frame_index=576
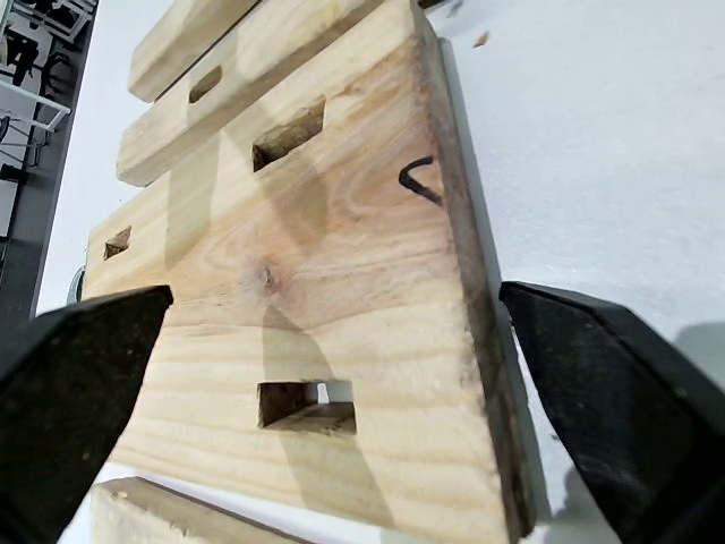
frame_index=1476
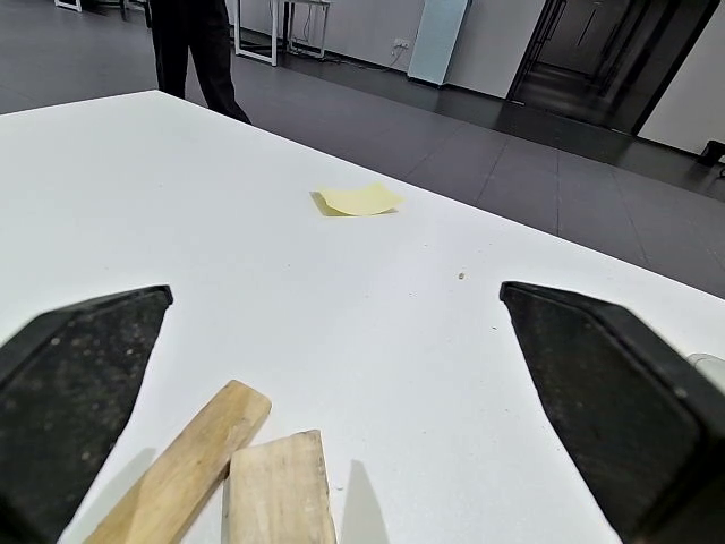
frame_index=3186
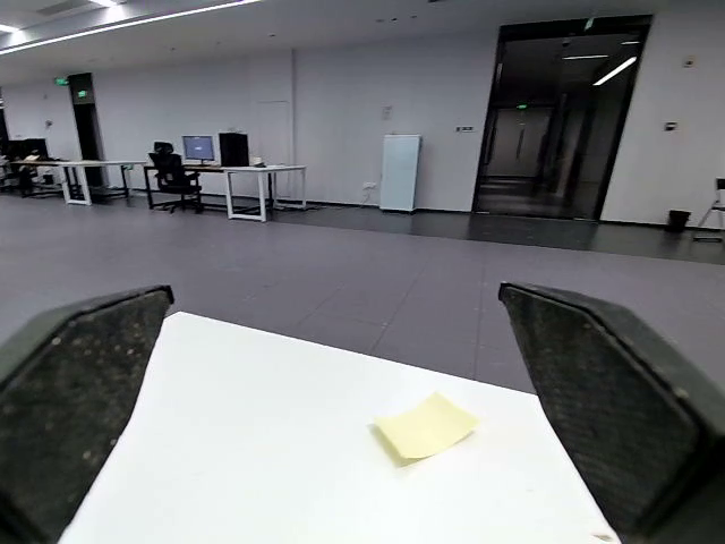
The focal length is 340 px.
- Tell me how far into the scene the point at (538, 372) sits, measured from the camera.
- 83 mm.
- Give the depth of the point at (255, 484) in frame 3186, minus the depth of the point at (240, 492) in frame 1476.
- 132 mm.
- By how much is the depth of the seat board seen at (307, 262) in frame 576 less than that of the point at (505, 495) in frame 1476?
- 42 mm.
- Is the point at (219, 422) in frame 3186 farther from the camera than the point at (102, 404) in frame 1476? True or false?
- True.
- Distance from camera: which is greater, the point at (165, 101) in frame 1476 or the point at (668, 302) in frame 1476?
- The point at (165, 101) in frame 1476.
